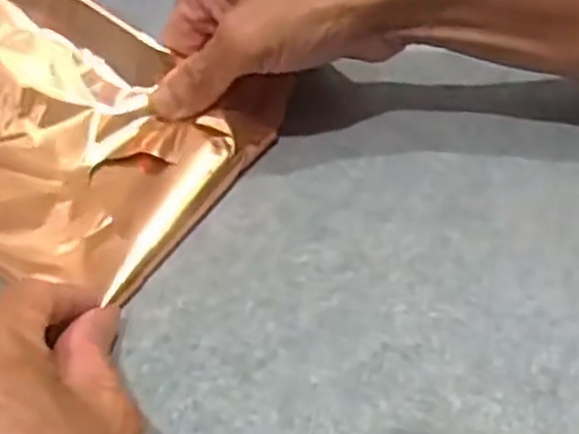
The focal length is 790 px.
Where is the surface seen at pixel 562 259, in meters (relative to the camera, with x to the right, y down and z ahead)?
(0.123, 0.019, 0.353)

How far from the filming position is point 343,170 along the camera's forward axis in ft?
1.260

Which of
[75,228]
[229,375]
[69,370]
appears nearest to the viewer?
[69,370]

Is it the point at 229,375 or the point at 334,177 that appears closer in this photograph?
the point at 229,375

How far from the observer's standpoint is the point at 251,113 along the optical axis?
1.269 ft

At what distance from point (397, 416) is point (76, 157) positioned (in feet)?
0.614

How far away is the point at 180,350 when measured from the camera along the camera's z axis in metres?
0.325

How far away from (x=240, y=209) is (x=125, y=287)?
2.53 inches

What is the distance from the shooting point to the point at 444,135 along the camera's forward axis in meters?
0.398

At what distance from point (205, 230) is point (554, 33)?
17.8 cm

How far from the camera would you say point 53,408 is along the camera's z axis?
0.236m

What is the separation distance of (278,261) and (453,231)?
82mm

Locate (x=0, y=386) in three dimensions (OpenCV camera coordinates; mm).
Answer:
(-83, 49, 230)

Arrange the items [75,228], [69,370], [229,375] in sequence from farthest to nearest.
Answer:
[75,228] → [229,375] → [69,370]

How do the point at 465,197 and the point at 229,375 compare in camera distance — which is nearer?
the point at 229,375

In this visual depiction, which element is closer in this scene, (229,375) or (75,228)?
(229,375)

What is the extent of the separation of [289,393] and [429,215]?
112 mm

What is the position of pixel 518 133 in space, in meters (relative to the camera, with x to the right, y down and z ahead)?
(0.117, -0.043, 0.401)

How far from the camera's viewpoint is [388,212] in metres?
0.370

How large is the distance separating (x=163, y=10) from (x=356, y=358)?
0.243 meters

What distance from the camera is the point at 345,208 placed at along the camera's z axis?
370 millimetres

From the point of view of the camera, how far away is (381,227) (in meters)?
0.365

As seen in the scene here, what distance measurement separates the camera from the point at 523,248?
1.167 ft
